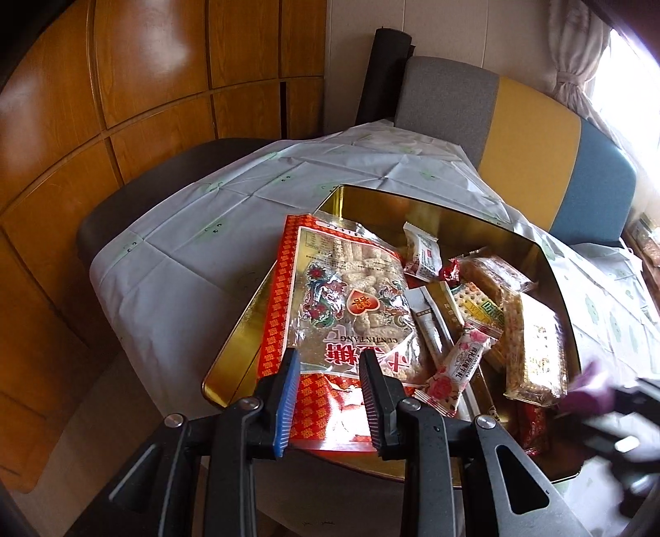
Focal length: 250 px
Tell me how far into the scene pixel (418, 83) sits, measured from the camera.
Approx. 27.6 inches.
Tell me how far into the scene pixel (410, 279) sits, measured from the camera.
Approx. 9.4 inches.
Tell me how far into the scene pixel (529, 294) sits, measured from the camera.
Approx. 8.4 inches.
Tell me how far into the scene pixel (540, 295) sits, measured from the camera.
Approx. 8.3 inches.
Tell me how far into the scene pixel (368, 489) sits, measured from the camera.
Approx. 5.2 inches.
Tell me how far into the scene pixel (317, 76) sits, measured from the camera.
Approx. 38.7 inches.
